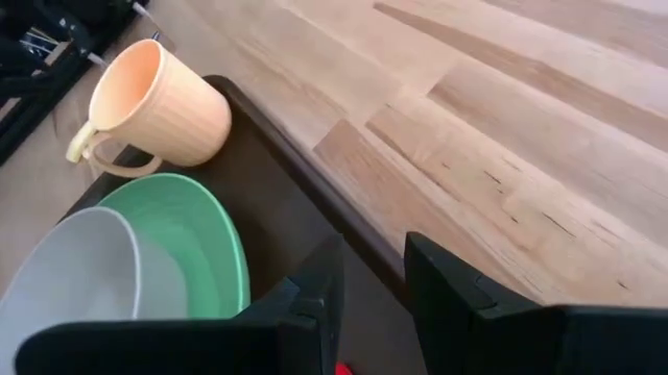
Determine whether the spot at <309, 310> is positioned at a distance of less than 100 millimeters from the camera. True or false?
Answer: true
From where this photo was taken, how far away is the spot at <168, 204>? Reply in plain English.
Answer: Estimated at 304 millimeters.
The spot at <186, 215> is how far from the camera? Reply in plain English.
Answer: Depth: 296 millimeters.
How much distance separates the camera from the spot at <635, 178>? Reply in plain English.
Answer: Estimated at 179 millimeters.
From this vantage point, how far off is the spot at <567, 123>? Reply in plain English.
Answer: About 204 millimeters from the camera.
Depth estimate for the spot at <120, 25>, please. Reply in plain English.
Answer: Close to 542 millimeters.
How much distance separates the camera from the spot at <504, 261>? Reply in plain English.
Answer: It's 192 millimeters away.
